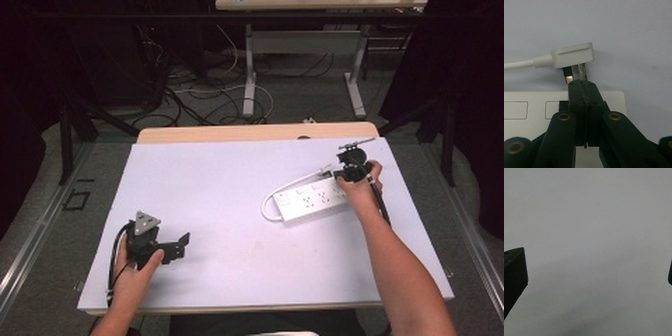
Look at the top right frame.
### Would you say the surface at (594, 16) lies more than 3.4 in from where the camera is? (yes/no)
yes

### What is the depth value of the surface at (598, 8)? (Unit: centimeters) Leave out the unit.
18.8

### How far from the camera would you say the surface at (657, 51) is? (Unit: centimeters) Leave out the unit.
17.4

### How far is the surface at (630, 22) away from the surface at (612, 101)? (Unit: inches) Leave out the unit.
4.3

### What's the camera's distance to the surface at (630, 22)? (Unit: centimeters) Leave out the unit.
18.5

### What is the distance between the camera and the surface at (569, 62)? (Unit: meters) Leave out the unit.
0.124

